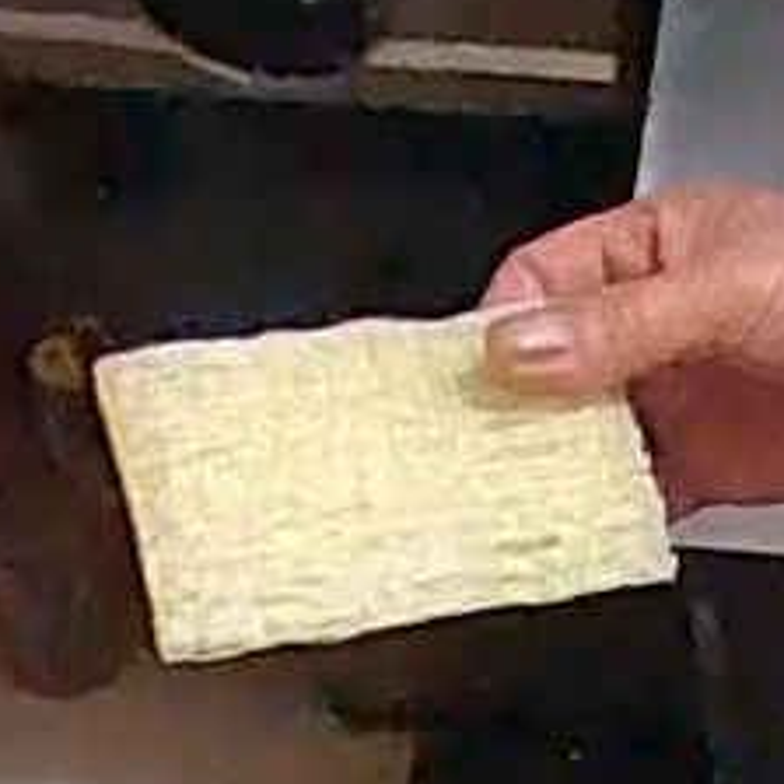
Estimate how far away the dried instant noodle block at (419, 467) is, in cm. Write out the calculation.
Opposite edges: (129, 522), (644, 438)
Actual size: about 10.8 cm
Size in pixels = sqrt((644 - 129)^2 + (522 - 438)^2) = 522 px
Focal length: about 2060 px
Depth = focal length * actual size / size in pixels = 2060 * 10.8 / 522 = 42.6 cm
